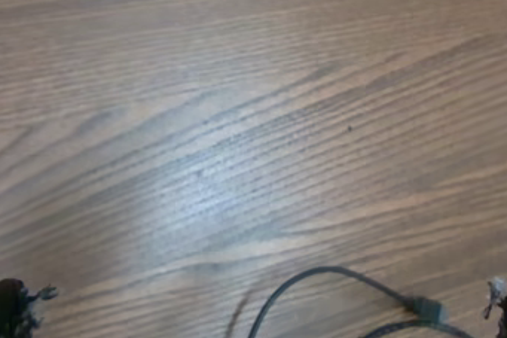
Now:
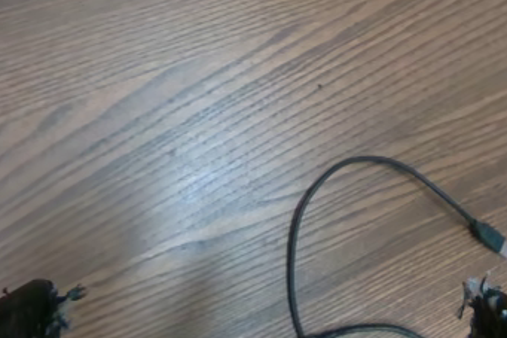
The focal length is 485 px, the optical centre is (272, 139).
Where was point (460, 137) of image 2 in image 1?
[479, 197]
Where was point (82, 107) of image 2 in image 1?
[120, 117]
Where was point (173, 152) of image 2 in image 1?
[200, 173]
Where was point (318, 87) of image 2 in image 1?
[348, 128]
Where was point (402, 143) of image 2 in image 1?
[421, 195]
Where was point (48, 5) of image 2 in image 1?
[102, 15]
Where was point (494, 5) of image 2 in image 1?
out of view
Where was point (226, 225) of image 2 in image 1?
[241, 252]
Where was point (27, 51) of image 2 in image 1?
[76, 56]
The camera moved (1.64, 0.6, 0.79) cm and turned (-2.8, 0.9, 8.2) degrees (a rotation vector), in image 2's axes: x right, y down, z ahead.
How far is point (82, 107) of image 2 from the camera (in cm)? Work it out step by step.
Same point in image 1: (120, 117)
Lens distortion: small
With the camera's turn undone = (120, 117) rotated by (2.8, -0.9, -8.2) degrees = (108, 116)
Disparity in x = 108 - 82 = 26 px
Pixels from centre = 108 - 272 = -164 px
Depth = (focal length * move right - pixels from centre * move ahead) / disparity = (485 * 1.64 - (-164) * 0.79) / 26 = (795.4 - (-129.56)) / 26 = 924.96 / 26 = 35.6 cm
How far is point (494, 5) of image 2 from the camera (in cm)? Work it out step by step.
Same point in image 1: out of view, so can't triangulate
Depth: about 45.4 cm
